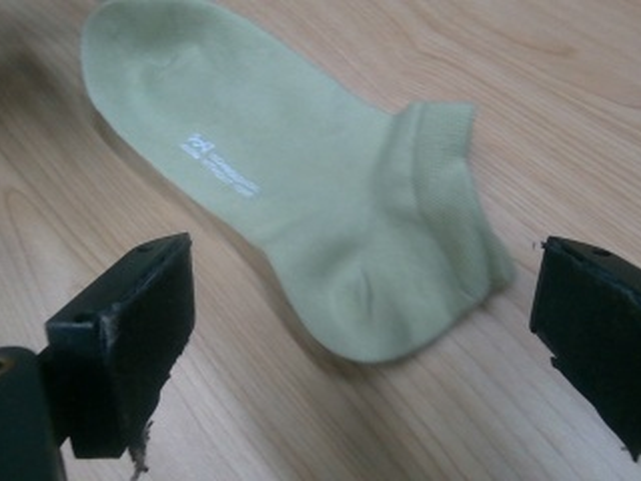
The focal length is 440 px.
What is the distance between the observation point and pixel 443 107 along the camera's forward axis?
0.153 m

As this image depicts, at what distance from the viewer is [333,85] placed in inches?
7.28

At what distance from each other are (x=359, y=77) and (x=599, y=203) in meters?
0.111

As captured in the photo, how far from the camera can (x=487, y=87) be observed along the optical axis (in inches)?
7.45

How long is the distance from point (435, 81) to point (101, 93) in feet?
0.479

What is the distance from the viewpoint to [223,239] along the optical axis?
165 millimetres

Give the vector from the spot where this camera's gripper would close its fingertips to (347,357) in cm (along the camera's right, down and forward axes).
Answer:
(0.0, 3.0, 2.2)

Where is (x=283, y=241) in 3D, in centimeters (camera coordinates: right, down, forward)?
(-1.3, 0.0, 15.2)

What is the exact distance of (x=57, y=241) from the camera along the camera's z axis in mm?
170

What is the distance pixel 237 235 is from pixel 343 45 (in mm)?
108

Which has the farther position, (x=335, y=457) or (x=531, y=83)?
(x=531, y=83)

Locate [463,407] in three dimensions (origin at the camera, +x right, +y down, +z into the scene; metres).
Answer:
(0.045, 0.052, 0.135)

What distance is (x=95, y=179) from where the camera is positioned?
0.595 feet

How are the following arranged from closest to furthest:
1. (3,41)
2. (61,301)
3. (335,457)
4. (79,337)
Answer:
(79,337), (335,457), (61,301), (3,41)

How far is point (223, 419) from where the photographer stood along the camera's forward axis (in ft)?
0.453

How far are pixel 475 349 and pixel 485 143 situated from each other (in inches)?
3.32

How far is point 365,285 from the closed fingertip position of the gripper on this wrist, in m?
0.035

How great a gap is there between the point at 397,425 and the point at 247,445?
0.047m

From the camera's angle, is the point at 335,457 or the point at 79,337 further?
the point at 335,457

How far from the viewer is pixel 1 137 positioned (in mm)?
195

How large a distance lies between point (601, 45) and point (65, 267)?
247mm

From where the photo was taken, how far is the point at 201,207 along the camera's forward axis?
172 mm

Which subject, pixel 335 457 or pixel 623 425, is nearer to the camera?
pixel 623 425

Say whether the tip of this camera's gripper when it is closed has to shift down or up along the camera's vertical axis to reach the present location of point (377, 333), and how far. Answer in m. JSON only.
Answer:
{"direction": "down", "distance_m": 0.023}

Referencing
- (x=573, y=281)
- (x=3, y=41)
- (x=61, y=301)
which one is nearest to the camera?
(x=573, y=281)

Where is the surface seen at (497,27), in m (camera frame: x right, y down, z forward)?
(0.084, -0.101, 0.205)

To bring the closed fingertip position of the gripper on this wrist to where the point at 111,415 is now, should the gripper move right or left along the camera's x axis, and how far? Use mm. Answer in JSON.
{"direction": "left", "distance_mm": 41}
